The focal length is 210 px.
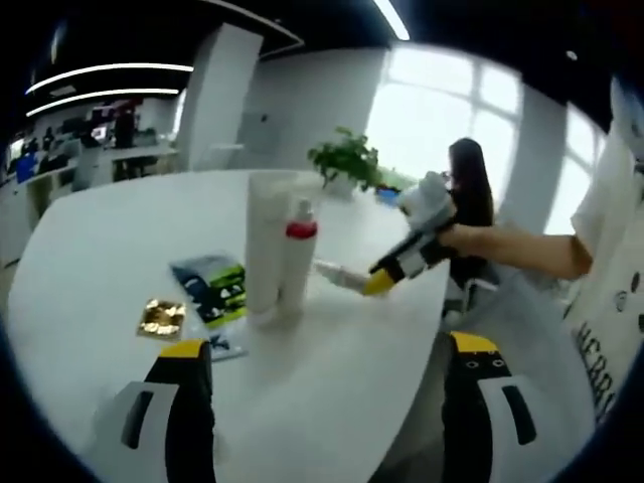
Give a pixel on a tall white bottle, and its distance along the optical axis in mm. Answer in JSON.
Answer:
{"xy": [265, 242], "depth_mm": 198}

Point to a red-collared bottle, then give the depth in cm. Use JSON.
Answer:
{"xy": [297, 253], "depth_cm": 24.4}

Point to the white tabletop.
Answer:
(91, 231)

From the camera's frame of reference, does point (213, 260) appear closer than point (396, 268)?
No

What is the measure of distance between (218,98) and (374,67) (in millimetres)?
2060

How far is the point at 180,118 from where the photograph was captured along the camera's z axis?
2.137 meters

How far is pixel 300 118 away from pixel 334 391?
3.197 metres

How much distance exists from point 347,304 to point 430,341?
15.0cm

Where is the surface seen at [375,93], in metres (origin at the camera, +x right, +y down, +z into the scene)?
(0.604, -1.831, 2.142)

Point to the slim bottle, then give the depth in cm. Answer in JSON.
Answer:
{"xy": [338, 274], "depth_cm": 30.7}

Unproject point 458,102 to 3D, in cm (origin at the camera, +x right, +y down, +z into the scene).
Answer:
(148.2, -157.1, 169.8)

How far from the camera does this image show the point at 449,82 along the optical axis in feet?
5.447

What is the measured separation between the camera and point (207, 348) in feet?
0.286

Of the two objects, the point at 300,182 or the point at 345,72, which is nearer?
the point at 300,182

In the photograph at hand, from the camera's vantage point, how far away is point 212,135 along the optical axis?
91.89 inches

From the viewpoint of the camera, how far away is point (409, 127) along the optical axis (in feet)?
6.861

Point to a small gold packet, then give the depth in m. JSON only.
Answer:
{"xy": [161, 317], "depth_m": 0.202}

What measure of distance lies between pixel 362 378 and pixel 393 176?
171.4cm

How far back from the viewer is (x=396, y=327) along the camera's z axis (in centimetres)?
30.6

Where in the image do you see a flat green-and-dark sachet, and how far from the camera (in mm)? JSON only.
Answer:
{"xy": [213, 291], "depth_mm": 277}

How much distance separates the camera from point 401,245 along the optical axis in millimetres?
338

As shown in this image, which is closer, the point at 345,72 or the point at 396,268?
the point at 396,268

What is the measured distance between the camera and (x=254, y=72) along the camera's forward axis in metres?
2.887
